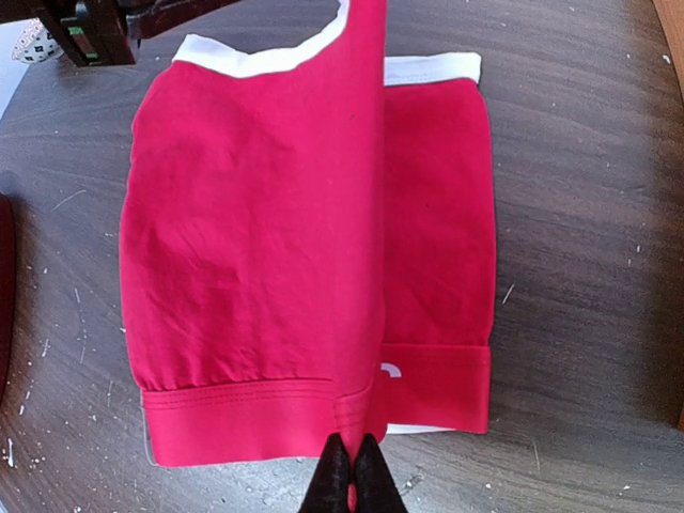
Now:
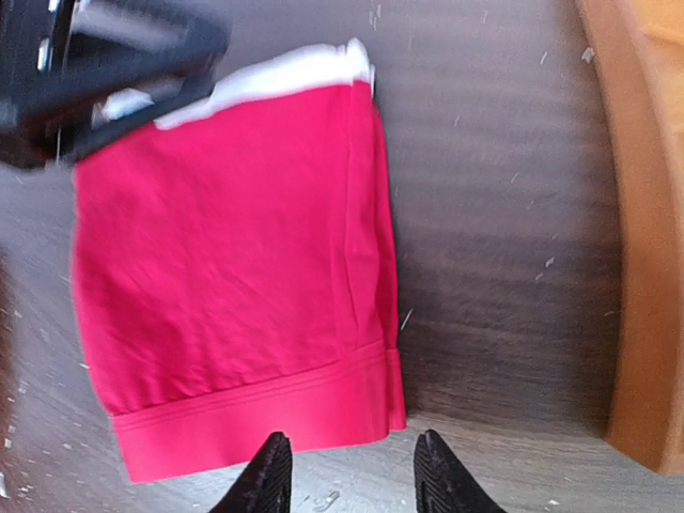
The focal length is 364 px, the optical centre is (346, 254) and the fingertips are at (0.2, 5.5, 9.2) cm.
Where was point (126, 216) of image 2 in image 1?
[187, 168]
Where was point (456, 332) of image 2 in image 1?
[556, 310]
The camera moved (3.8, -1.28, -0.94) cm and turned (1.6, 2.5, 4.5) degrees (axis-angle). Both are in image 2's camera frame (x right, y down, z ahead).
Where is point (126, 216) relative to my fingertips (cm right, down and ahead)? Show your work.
Same point in image 1: (187, 168)
Lens distortion: too large to triangulate
Estimated depth ~ 18.6 cm
Right of the camera ~ -12.9 cm
Down from the camera ~ -2.2 cm
Offset = (right, down, depth) - fingertips = (-12.9, -2.2, 18.6) - (0.2, 5.5, 9.2) = (-13.1, -7.7, 9.4) cm
Would the fingertips close on that exact spot? no
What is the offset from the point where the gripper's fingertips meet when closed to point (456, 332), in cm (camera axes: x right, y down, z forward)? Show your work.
Same point in image 1: (556, 310)
Lens distortion: too large to triangulate
Estimated depth ~ 15.0 cm
Right of the camera ~ 4.8 cm
Down from the camera ~ 3.4 cm
Offset = (right, down, depth) - fingertips = (4.8, 3.4, 15.0) - (0.2, 5.5, 9.2) = (4.6, -2.1, 5.8) cm
Would the fingertips close on that exact spot? no
